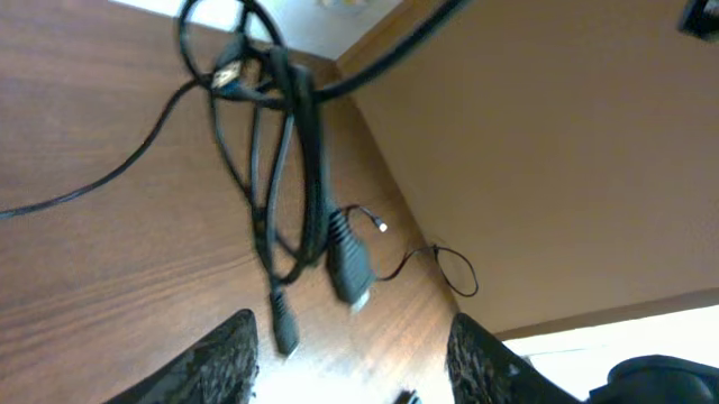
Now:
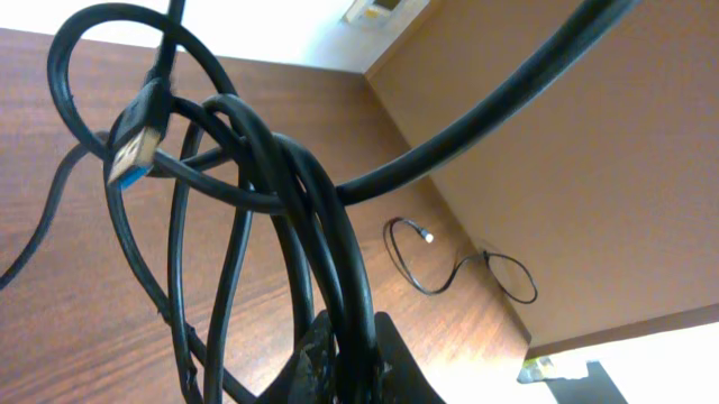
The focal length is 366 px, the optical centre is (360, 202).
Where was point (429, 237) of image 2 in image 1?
[383, 226]
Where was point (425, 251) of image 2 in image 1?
[378, 239]
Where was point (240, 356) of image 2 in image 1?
[185, 324]
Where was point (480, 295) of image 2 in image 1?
[426, 286]
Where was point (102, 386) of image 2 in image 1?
[35, 344]
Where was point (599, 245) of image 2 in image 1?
[536, 246]
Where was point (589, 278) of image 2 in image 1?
[525, 277]
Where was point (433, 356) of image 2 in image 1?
[375, 339]
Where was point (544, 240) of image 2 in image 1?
[489, 239]
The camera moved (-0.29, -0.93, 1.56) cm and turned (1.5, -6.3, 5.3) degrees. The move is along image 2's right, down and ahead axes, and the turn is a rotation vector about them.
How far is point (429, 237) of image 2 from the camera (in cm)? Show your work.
Match in image 1: (383, 226)
Lens distortion: small
With the camera's turn undone = (383, 226) rotated by (-1.5, 6.3, -5.3) degrees = (426, 232)
Parallax in y = 232 − 237 = -5 px, too small to triangulate
Depth ≈ 79.4 cm
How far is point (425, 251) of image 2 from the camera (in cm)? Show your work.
Match in image 1: (378, 239)
Lens distortion: small
With the camera's turn undone = (378, 239) rotated by (-1.5, 6.3, -5.3) degrees = (423, 245)
Parallax in y = 245 − 251 = -6 px, too small to triangulate
Depth ≈ 75.8 cm
